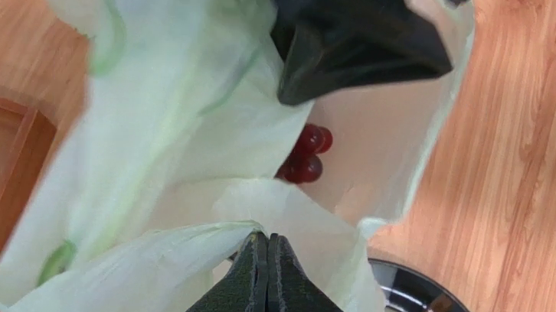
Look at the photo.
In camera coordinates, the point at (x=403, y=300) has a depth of 14.2 inches.
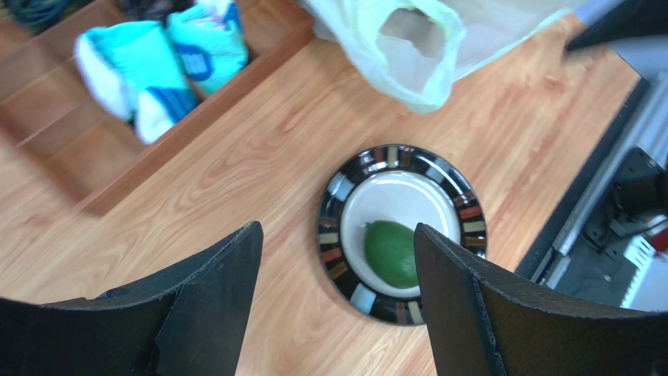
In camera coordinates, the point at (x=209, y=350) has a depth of 3.6 inches.
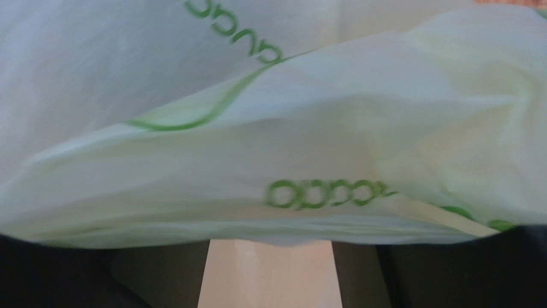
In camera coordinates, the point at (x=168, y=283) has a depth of 3.4 inches.
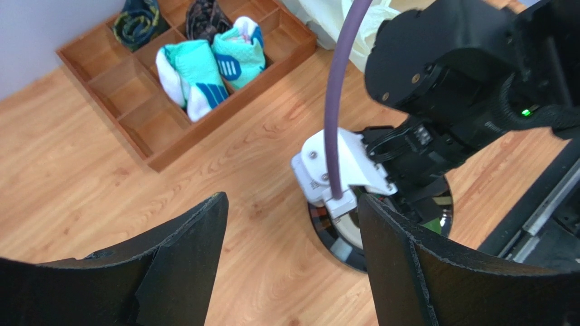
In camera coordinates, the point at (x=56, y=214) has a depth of 17.4 inches.
